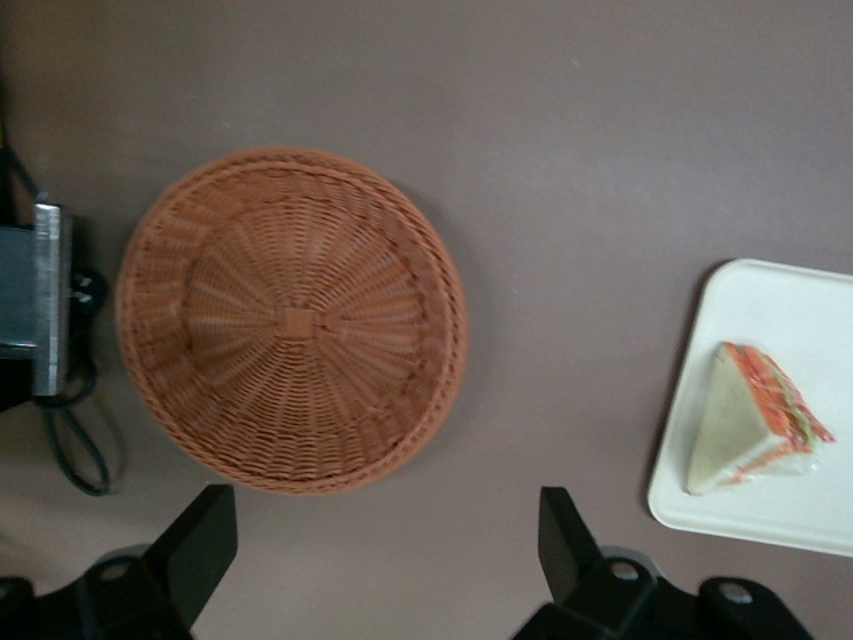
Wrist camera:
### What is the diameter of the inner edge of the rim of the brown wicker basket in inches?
10.8

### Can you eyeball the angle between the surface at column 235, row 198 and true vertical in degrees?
32

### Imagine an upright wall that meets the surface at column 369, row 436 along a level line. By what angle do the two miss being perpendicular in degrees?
54

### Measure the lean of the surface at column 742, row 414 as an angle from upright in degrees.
5

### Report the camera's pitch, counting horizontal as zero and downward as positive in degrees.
78

